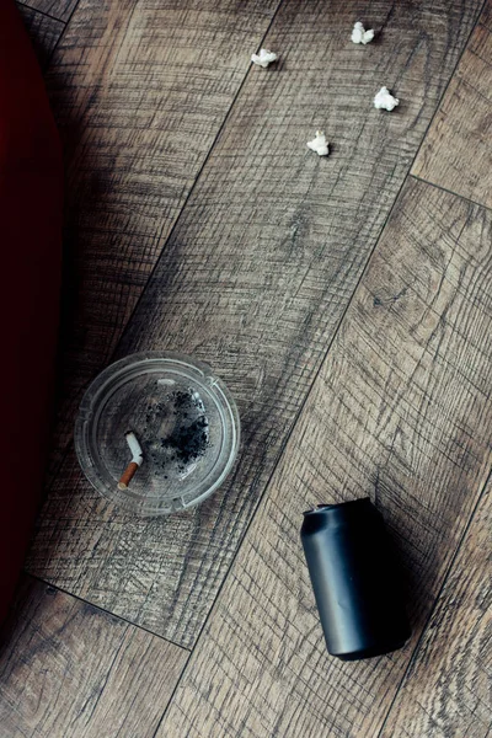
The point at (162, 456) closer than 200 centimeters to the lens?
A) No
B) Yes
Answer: B)
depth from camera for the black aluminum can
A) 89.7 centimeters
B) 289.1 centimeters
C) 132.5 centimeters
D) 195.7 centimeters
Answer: A)
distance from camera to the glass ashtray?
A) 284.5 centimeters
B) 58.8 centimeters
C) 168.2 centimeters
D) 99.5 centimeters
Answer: D)
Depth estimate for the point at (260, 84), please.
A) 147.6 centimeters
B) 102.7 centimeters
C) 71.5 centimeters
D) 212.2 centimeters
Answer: B)
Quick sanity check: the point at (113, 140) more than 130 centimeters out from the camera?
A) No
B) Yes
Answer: A)
